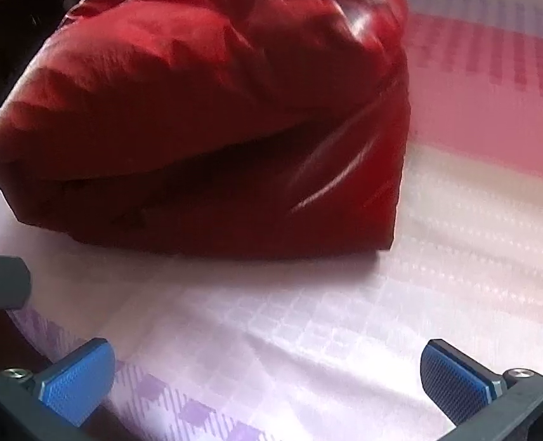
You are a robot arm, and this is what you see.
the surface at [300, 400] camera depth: 0.196 metres
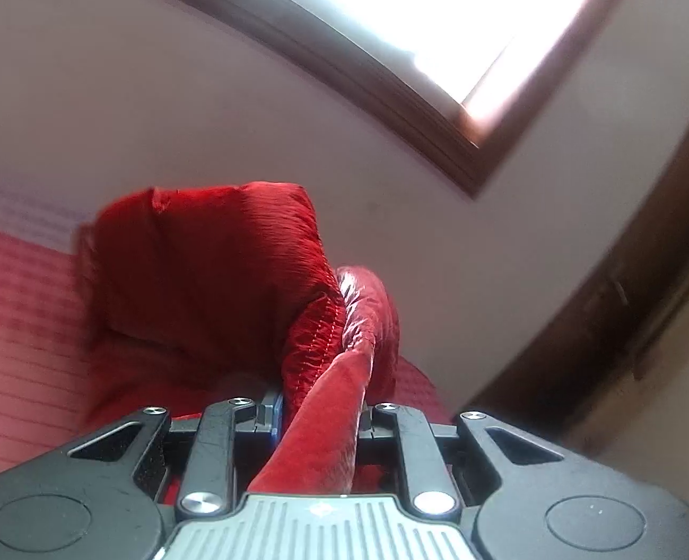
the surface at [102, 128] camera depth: 0.413 metres
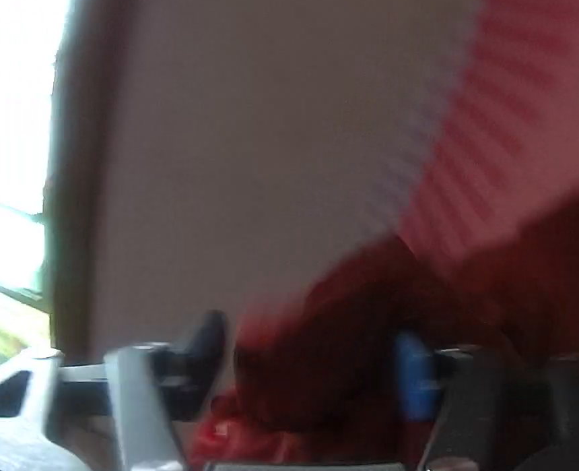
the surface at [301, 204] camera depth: 0.570 metres
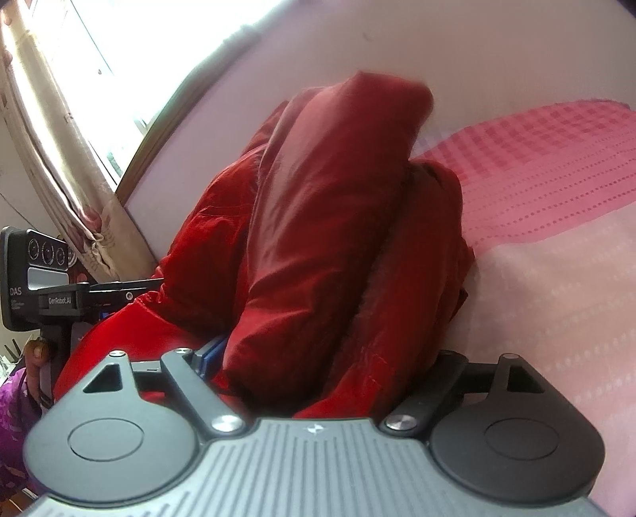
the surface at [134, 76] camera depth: 0.692 metres
